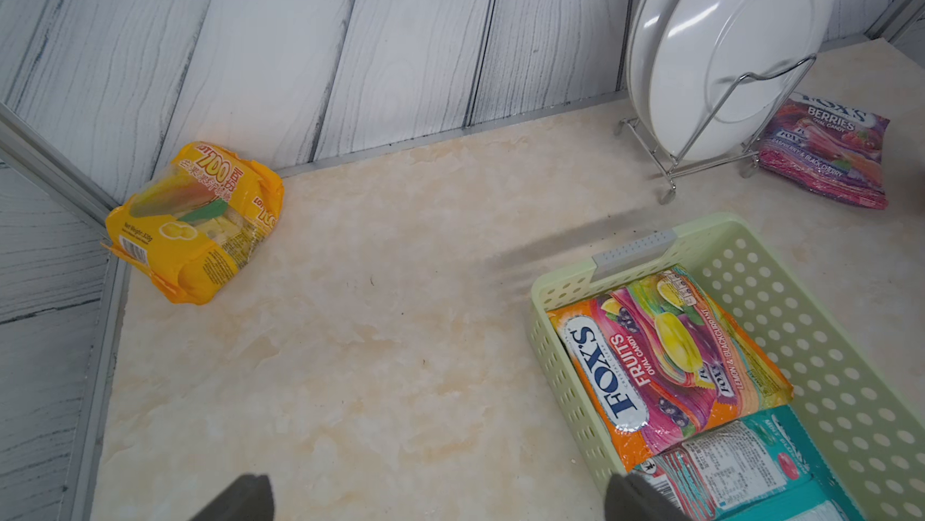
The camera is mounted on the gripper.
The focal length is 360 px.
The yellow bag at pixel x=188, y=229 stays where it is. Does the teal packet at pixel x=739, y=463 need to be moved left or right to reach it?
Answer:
Left
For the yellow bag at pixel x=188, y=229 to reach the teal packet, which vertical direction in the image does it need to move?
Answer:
Down
